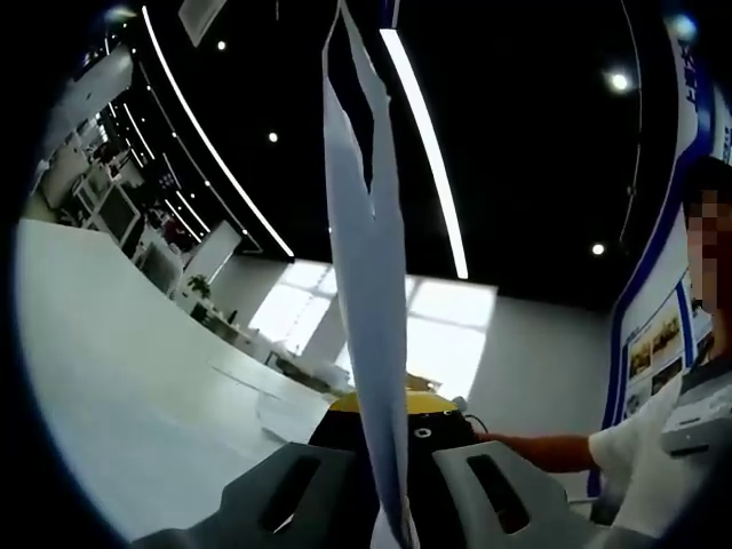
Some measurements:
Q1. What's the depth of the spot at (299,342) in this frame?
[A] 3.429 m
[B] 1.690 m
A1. A

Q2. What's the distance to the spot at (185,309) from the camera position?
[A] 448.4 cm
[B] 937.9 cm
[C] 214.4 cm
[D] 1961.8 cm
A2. C

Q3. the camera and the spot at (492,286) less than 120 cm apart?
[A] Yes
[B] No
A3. B

